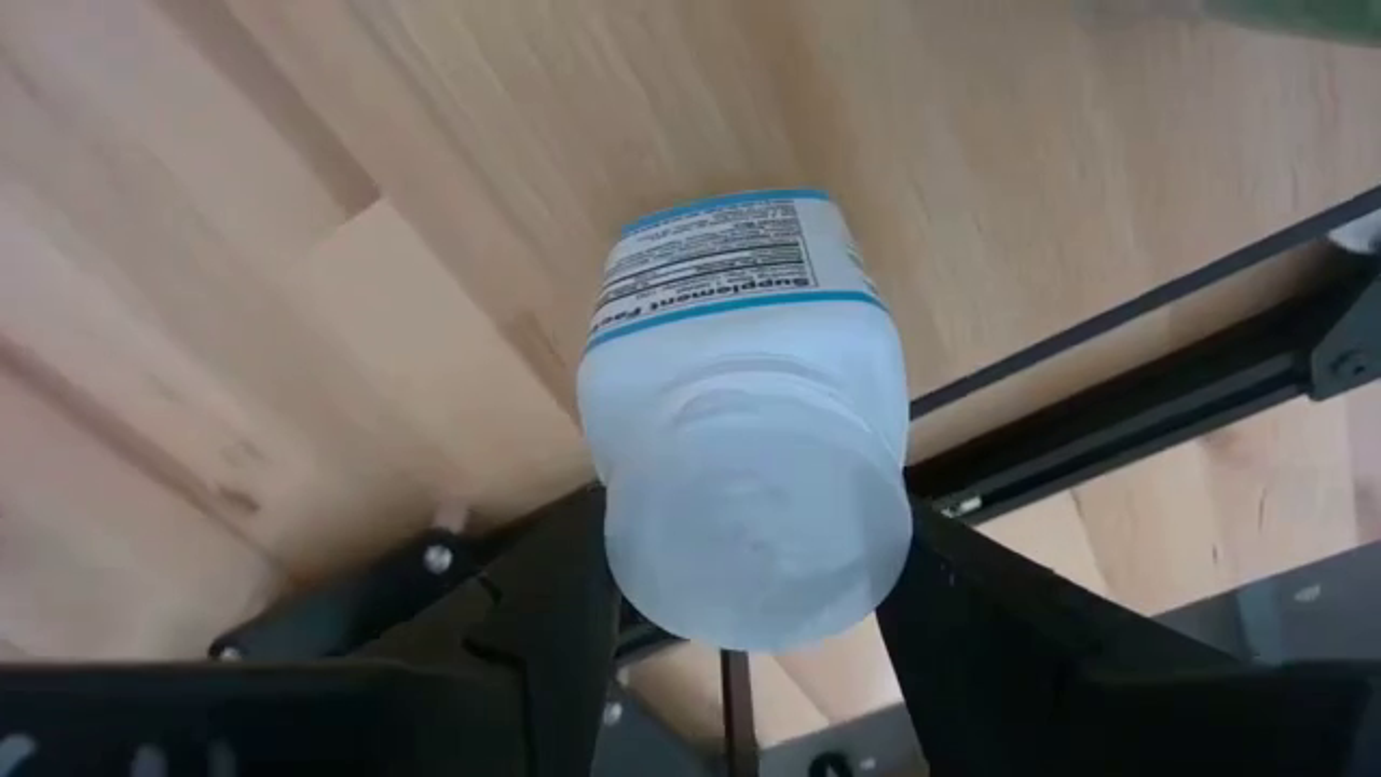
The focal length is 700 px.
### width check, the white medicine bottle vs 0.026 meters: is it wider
yes

